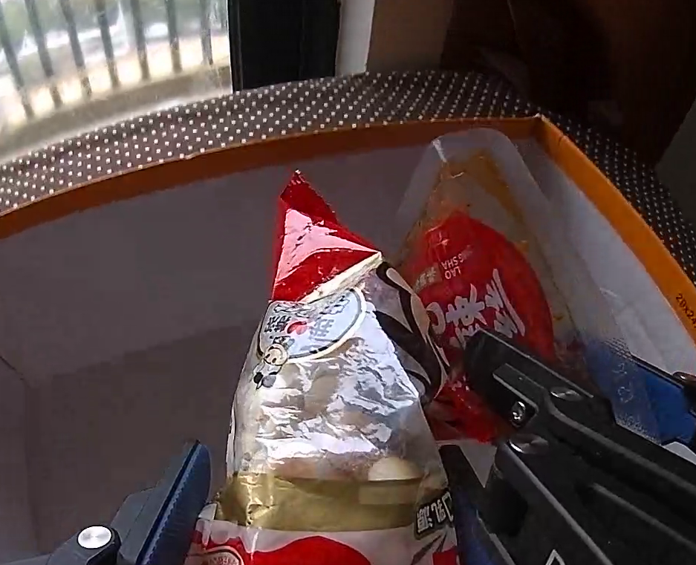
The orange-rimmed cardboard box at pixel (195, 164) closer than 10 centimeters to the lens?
no

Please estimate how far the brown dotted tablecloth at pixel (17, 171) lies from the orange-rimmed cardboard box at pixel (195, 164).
Best guess: 29.7 centimeters.

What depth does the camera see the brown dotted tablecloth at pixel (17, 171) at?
I'd estimate 32.0 centimeters.

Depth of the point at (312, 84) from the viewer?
The depth is 42.2 centimeters.

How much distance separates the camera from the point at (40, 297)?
Looks like 15.5 centimeters.

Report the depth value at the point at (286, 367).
Roughly 10.1 centimeters.

